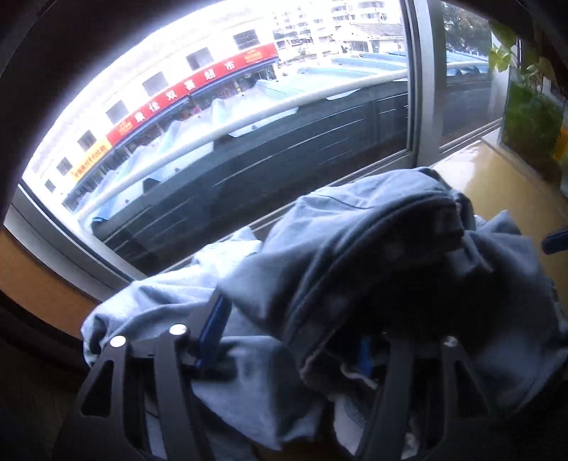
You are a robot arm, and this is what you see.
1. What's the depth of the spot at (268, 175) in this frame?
roughly 48.8 centimetres
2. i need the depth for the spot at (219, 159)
roughly 41.6 centimetres
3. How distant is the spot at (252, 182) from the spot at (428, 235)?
roughly 45.0 centimetres
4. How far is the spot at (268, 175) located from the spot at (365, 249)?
roughly 44.4 centimetres
